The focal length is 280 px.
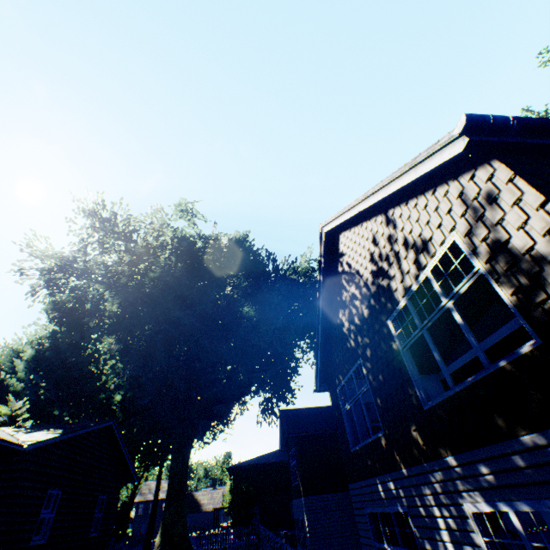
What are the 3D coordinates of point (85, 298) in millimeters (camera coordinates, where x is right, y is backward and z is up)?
(-14923, -21656, -1861)

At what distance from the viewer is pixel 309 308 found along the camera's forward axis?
25797 millimetres

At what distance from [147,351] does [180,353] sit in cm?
371

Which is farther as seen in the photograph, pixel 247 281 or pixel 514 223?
pixel 247 281

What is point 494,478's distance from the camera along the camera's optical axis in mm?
3998

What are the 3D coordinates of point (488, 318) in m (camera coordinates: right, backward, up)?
(12.69, -16.34, -2.58)

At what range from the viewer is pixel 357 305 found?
8609 millimetres

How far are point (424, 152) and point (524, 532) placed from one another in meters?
5.58

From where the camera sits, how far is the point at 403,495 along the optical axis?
20.7 feet

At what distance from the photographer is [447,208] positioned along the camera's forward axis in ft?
15.8

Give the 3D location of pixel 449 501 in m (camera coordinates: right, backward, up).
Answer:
(3.10, -4.90, -4.03)

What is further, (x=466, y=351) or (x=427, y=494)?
(x=466, y=351)

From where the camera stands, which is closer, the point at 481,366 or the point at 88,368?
the point at 481,366

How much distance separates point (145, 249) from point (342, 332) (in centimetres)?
2079

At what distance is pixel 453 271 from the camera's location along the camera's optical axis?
11.7 meters

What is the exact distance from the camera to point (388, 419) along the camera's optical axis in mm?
6902

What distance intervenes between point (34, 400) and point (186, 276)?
13.1 metres

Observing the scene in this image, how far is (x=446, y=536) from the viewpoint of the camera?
196 inches

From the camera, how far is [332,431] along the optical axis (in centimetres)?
1912

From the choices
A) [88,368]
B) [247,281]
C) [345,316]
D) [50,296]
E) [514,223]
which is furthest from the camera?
[247,281]

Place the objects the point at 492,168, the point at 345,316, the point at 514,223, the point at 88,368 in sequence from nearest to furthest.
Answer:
the point at 514,223, the point at 492,168, the point at 345,316, the point at 88,368

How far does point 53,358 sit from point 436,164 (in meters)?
24.5

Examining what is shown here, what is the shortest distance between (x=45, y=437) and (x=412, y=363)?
42.2 feet
